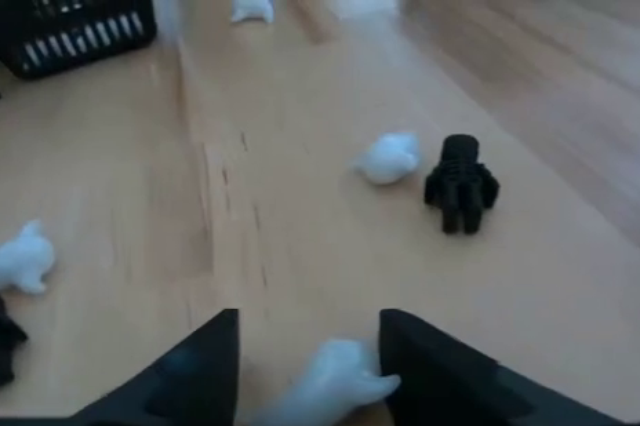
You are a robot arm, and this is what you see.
Q: If the photo were rotated 180 degrees, would the small black toy at [462, 186] be to the right or left of the white ghost at [340, 385]?
[a] right [b] left
A: b
Q: With the picture turned half a revolution, where would the small black toy at [462, 186] lie relative to the gripper, right or left?
[a] left [b] right
A: a
Q: Suppose the image is a map with north at the bottom. Is the white ghost at [340, 385] north of the small black toy at [462, 186]?
[a] no [b] yes
A: b
Q: Sorting the white ghost at [340, 385] and the small black toy at [462, 186] by pixel row counted from the top, smallest first, which ends up first in the list: the small black toy at [462, 186] or the white ghost at [340, 385]?
[a] the small black toy [b] the white ghost
A: a
